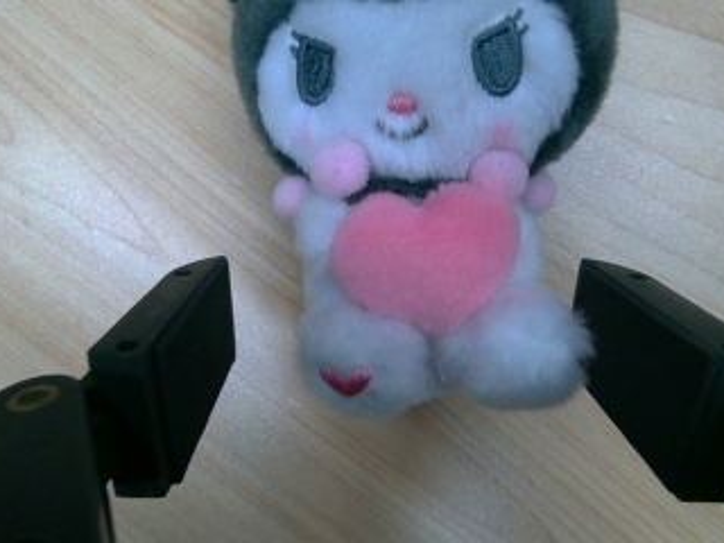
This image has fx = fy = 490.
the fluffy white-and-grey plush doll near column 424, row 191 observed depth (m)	0.084
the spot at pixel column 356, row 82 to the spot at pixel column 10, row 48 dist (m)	0.104
